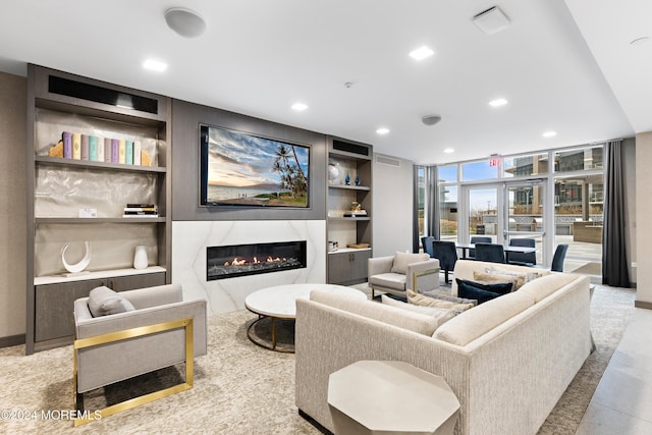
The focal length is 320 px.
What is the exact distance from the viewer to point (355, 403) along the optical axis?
1097 millimetres

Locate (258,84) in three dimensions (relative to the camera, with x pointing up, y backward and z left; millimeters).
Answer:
(1436, -3439, 729)

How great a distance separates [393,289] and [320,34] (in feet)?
10.9

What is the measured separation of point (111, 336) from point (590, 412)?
3208mm

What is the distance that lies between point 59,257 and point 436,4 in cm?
418

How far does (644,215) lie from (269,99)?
5458mm

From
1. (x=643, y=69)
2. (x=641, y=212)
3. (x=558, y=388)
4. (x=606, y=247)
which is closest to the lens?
(x=558, y=388)

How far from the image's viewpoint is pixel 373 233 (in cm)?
669

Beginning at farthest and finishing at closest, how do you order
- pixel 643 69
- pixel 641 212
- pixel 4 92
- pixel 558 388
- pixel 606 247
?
pixel 606 247
pixel 641 212
pixel 4 92
pixel 643 69
pixel 558 388

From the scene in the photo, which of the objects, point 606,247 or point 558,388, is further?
point 606,247

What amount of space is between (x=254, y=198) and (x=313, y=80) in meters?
1.90

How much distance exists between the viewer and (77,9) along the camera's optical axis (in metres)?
2.21

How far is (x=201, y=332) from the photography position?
250 cm

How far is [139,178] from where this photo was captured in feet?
12.9

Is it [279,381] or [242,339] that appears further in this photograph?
[242,339]

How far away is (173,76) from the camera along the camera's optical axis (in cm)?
325

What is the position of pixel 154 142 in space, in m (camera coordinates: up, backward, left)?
(0.95, -4.03, 2.16)

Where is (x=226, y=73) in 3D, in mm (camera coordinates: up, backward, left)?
(1436, -3195, 993)

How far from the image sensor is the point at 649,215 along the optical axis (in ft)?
14.8

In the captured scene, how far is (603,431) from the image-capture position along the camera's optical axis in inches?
76.8

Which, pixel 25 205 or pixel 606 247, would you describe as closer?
pixel 25 205

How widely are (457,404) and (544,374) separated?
1176mm

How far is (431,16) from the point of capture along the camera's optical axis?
2.24 m
